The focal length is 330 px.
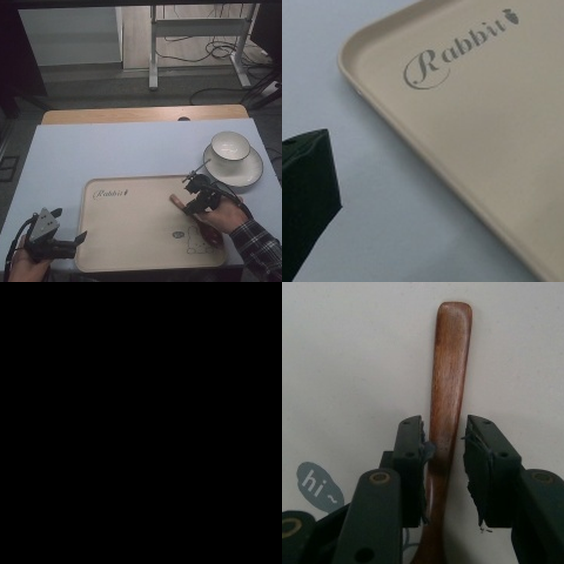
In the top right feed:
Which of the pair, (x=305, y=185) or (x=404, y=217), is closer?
(x=305, y=185)

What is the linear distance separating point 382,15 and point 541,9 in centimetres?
12.0

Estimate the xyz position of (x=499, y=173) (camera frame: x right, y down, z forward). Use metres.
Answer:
(0.038, 0.016, 0.160)

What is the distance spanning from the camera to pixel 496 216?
14.7 cm

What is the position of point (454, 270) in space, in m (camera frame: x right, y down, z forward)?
(0.013, 0.056, 0.139)

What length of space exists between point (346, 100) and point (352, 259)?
99mm

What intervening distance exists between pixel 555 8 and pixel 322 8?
0.18 meters

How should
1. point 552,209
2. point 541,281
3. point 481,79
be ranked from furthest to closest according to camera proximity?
point 481,79 > point 552,209 > point 541,281

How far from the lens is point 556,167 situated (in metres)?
0.16

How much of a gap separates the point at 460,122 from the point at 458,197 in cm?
4.5

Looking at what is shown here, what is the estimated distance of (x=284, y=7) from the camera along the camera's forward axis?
28.3cm

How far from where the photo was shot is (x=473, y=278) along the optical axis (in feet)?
0.44

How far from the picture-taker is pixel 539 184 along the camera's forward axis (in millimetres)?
154

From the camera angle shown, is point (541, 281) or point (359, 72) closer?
point (541, 281)

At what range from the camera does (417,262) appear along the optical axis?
0.14m

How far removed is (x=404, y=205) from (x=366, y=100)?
0.08 meters

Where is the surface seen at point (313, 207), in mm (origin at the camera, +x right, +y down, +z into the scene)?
(-28, 17, 87)

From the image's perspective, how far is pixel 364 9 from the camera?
26.7cm

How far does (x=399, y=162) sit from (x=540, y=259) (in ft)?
0.28

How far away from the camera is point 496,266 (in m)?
0.14

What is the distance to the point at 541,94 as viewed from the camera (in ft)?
0.61

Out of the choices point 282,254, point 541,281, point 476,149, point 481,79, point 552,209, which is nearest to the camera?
point 282,254

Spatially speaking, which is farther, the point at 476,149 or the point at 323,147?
the point at 476,149
